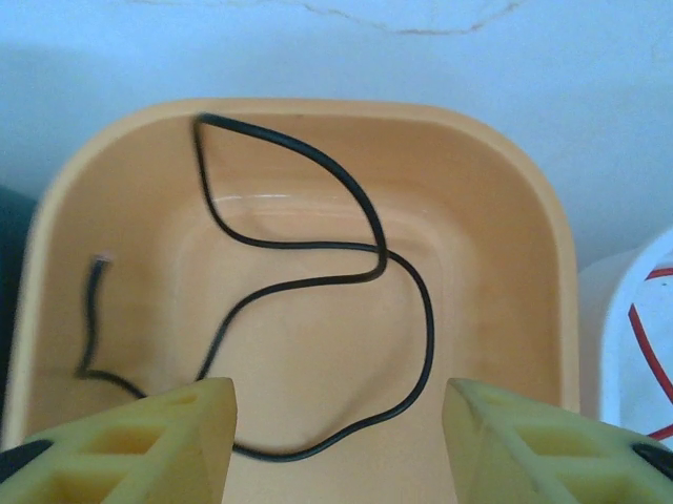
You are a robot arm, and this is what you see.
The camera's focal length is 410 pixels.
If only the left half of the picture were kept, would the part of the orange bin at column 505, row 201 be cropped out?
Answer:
yes
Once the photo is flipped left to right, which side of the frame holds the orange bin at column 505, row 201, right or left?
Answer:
left
